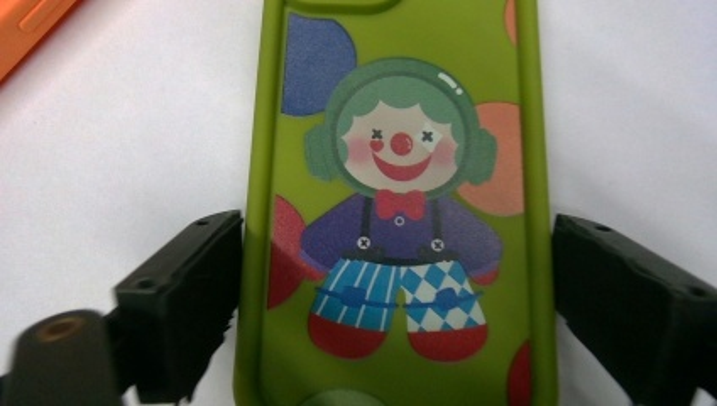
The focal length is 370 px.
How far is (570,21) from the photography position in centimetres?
10.5

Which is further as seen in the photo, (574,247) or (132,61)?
(132,61)

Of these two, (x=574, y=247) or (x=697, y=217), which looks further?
(x=697, y=217)

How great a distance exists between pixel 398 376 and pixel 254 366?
0.027 meters

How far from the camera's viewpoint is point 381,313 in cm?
6.9

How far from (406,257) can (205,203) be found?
0.060 meters

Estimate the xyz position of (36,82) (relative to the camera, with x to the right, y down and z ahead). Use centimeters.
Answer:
(-9.5, -3.6, 10.7)

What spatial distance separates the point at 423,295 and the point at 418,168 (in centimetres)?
2.5

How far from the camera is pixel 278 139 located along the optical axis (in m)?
0.079

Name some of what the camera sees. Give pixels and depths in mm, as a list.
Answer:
- green case (398, 210): 73 mm

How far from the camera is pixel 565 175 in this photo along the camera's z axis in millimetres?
99

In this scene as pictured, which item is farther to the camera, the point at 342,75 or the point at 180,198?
the point at 180,198

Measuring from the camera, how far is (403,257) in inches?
2.78

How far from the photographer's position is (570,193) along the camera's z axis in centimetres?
9.8

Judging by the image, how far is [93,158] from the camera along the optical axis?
104 mm

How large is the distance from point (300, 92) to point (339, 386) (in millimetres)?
62

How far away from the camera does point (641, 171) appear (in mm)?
98

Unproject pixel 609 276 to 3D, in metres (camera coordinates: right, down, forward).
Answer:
(0.043, 0.012, 0.062)
